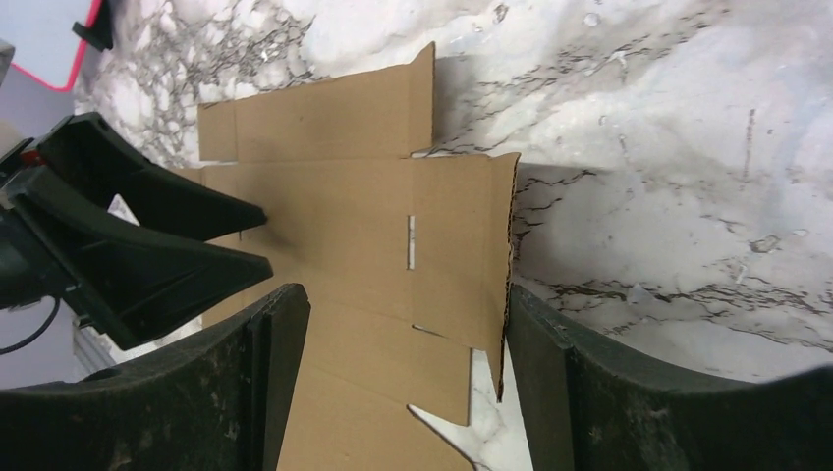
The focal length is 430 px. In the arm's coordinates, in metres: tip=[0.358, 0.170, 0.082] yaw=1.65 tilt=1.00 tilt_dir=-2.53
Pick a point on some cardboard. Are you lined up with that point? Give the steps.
Cardboard: at (386, 231)
Going straight down, the gripper lands at: (495, 269)
Error right in the picture ~ -0.070 m
Error up in the picture ~ 0.017 m
Picture right, in the arm's axes = (cos(yaw), sin(yaw)) = (cos(1.65), sin(1.65)) = (-0.079, 0.997)
Picture up, in the arm's axes = (-sin(yaw), cos(yaw)) = (-0.997, -0.079)
Move = error right * picture right + error up * picture up = -0.070 * (-0.079, 0.997) + 0.017 * (-0.997, -0.079) = (-0.011, -0.071) m
Goal = tip + move = (0.358, 0.170) + (-0.011, -0.071) = (0.347, 0.099) m
Length of the move = sqrt((-0.011)**2 + (-0.071)**2) = 0.072 m
Lined up (within 0.02 m)? 0.072 >= 0.02, so no
